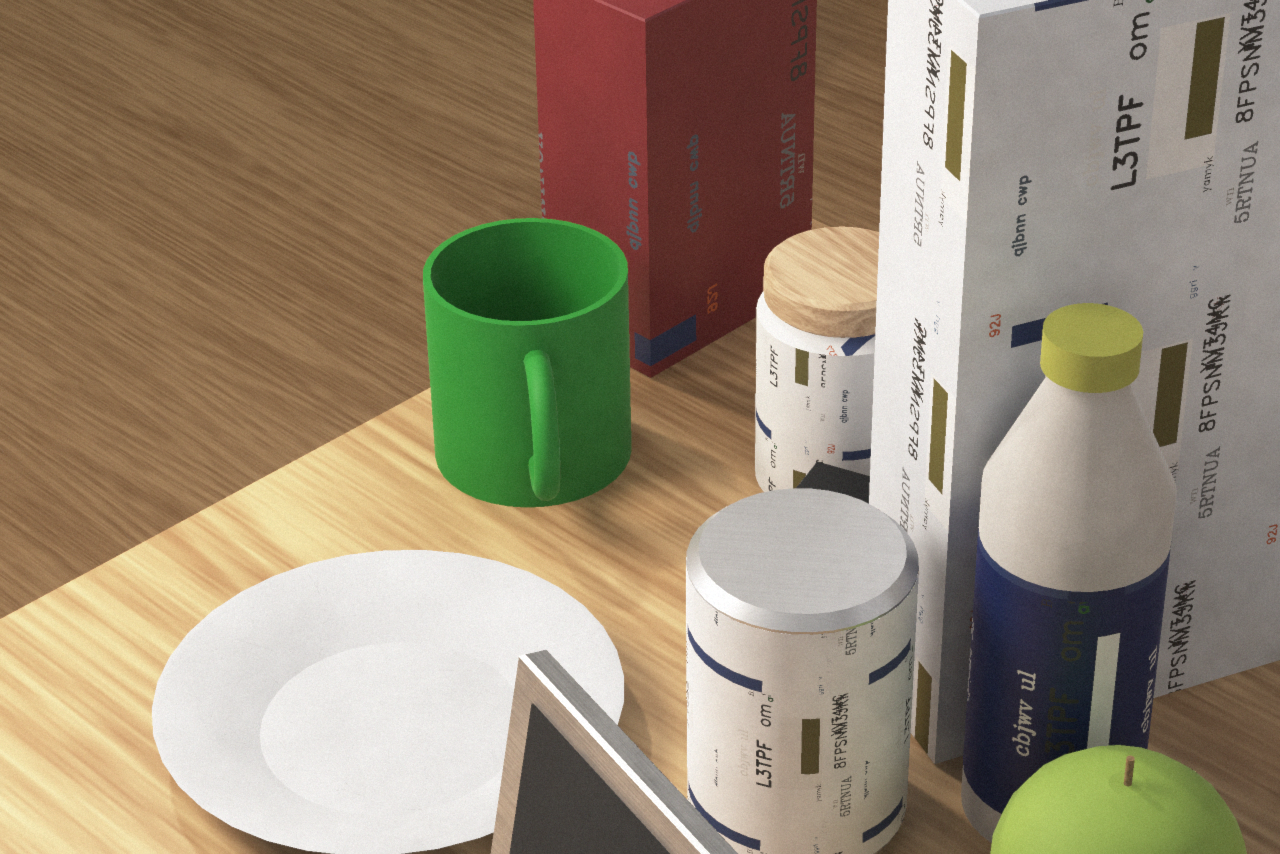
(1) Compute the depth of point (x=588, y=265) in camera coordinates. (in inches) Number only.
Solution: 44.0
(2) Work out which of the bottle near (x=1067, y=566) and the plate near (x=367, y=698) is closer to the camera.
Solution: bottle
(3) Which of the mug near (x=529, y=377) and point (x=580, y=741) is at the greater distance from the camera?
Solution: mug near (x=529, y=377)
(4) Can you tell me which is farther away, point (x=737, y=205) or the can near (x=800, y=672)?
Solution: point (x=737, y=205)
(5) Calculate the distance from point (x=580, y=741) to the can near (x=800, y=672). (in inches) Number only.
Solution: 8.4
